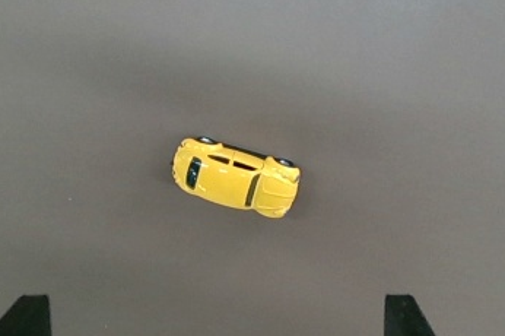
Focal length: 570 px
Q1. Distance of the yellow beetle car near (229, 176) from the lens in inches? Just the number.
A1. 17.8

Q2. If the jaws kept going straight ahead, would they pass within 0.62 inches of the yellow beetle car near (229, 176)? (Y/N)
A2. N

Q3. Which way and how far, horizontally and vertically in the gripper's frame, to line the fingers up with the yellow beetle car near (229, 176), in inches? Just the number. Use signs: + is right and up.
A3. [-0.4, -1.2]

